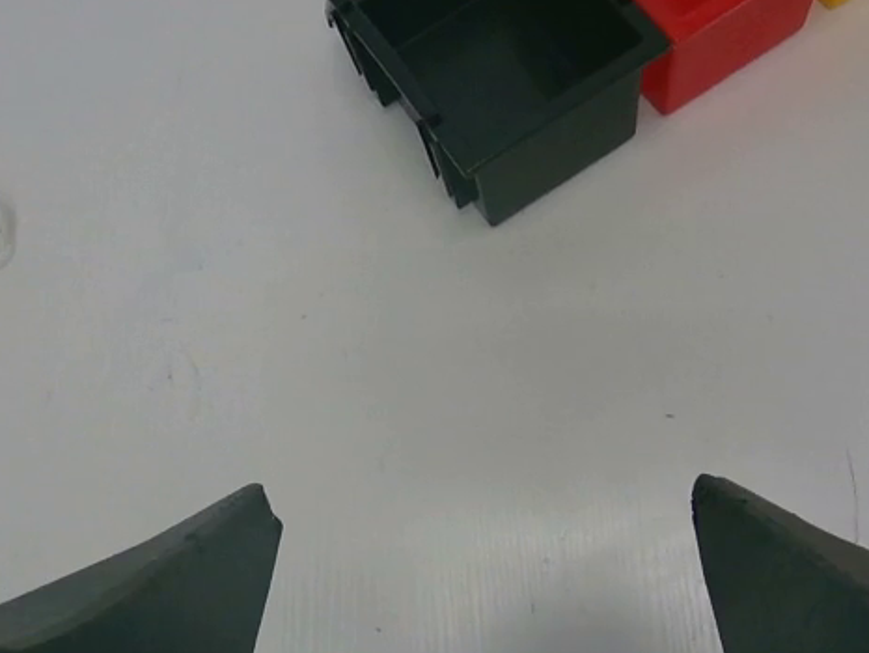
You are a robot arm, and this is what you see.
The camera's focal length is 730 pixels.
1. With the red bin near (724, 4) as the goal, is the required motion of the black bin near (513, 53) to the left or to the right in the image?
right
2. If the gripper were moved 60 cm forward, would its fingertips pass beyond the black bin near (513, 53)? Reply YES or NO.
YES
